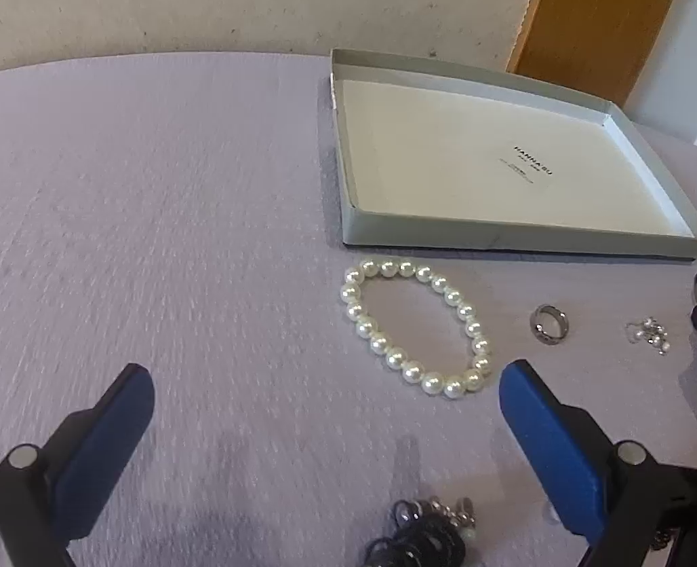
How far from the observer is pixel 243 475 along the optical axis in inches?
5.66

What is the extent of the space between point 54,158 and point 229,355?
196mm

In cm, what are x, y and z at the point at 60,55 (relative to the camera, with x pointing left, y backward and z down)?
(30.6, -31.3, -23.8)

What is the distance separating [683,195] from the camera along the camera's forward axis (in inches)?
10.34

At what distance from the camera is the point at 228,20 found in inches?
12.63

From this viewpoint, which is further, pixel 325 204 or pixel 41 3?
pixel 41 3

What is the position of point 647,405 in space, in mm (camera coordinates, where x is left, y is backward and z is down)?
(-167, -182, 71)

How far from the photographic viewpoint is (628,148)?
1.069ft

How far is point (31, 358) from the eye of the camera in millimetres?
150

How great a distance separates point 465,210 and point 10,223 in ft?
0.921

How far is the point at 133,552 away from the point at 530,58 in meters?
0.476

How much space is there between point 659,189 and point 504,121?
16.1 cm

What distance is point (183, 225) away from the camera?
0.680ft

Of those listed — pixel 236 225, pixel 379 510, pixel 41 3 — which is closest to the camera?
pixel 379 510

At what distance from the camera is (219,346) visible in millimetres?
173

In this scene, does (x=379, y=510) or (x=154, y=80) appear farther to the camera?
(x=154, y=80)

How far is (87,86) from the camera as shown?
0.277 m
